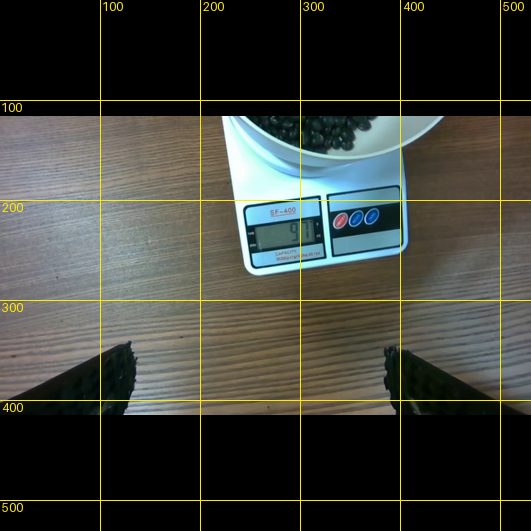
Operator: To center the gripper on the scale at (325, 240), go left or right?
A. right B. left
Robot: A
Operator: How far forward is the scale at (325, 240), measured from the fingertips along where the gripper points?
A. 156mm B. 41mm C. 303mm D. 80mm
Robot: A
